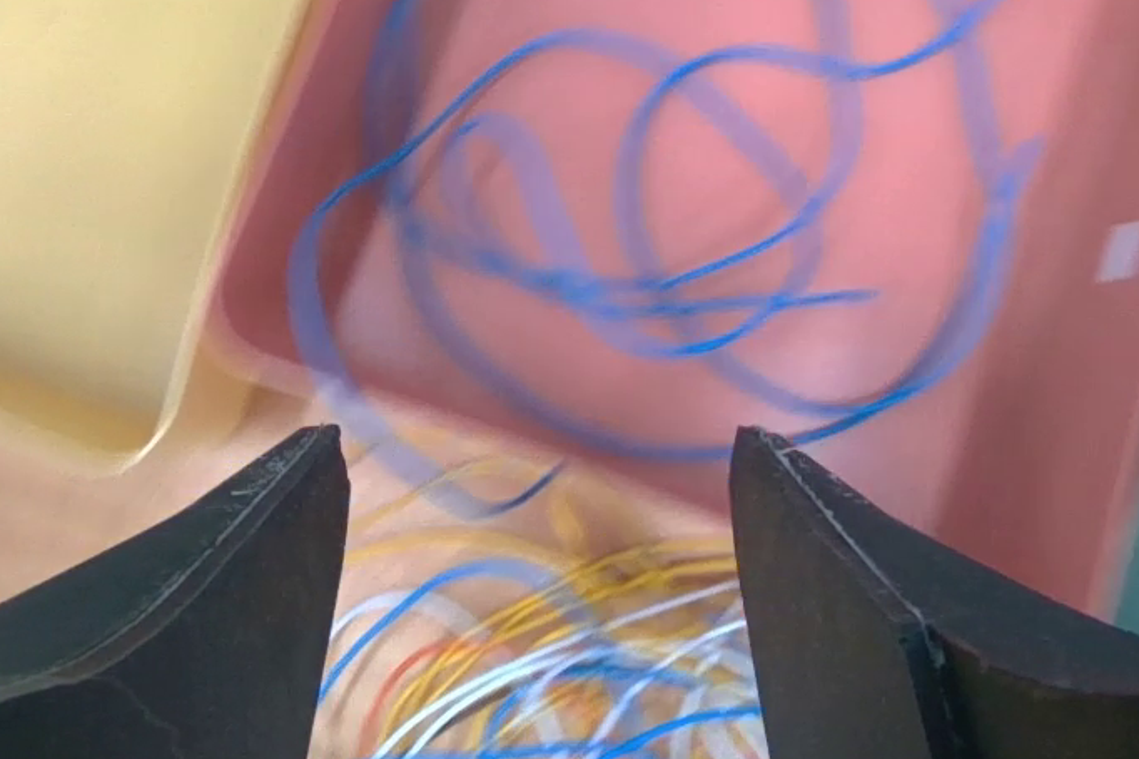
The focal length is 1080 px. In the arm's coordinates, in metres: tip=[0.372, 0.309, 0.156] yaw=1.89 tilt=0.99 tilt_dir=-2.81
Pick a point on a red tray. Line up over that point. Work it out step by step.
Red tray: at (1091, 111)
Where the gripper would land: (554, 452)
Error right in the image ~ 0.143 m
Error up in the image ~ 0.088 m
Image right, in the arm's axes = (cos(yaw), sin(yaw)) = (cos(1.89), sin(1.89)) = (-0.314, 0.949)
Image up, in the arm's axes = (-sin(yaw), cos(yaw)) = (-0.949, -0.314)
Move = error right * image right + error up * image up = 0.143 * (-0.314, 0.949) + 0.088 * (-0.949, -0.314) = (-0.128, 0.108) m
Target = tip + move = (0.372, 0.309) + (-0.128, 0.108) = (0.244, 0.417) m
Distance to move = sqrt((-0.128)**2 + 0.108**2) = 0.167 m
Lined up before moving (within 0.02 m)? 0.167 >= 0.02, so no
